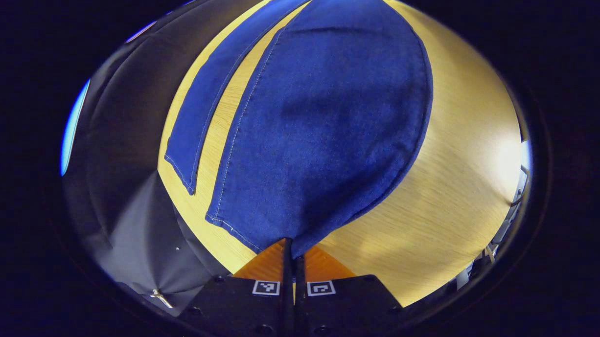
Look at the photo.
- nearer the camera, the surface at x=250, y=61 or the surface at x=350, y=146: The surface at x=350, y=146
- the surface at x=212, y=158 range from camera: 220 millimeters
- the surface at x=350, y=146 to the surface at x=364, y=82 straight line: 67 millimeters
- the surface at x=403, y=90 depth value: 91 millimeters
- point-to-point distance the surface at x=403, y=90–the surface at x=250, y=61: 232 millimeters
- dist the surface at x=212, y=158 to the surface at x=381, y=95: 241 millimeters
